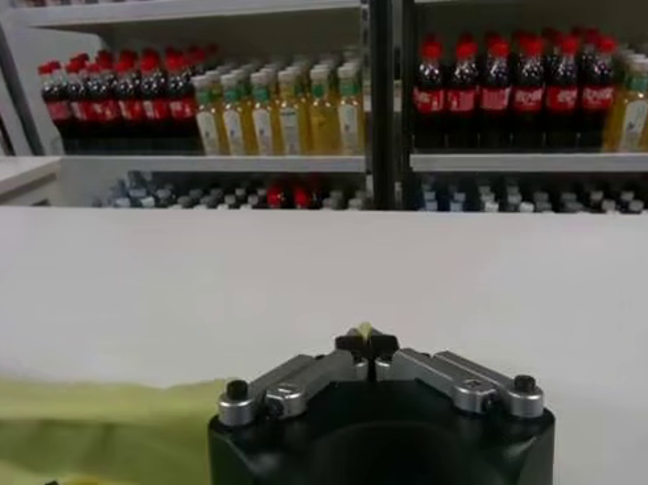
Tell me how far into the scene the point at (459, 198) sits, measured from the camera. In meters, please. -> The depth is 1.154 meters.
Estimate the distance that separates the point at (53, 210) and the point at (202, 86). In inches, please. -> Approximately 21.7 inches.
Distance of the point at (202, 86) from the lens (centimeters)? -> It's about 107.9 centimeters away.
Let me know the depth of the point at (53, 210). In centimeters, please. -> 65.2 centimeters from the camera.
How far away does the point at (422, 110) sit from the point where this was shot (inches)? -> About 38.2 inches.
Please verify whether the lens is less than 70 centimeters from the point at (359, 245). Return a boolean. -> true
